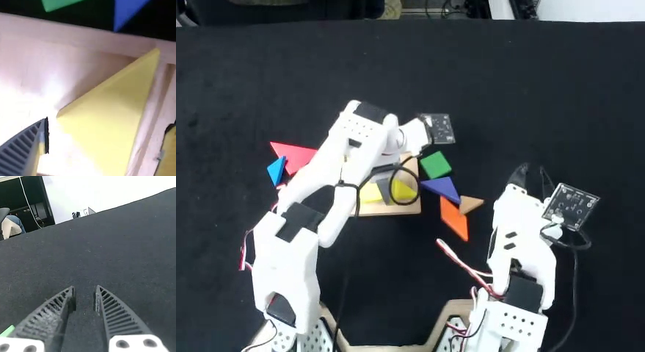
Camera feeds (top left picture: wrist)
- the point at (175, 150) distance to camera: 104 mm
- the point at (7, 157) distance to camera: 89 mm
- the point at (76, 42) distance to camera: 120 mm
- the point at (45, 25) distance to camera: 116 mm
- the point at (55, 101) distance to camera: 138 mm
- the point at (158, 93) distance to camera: 136 mm
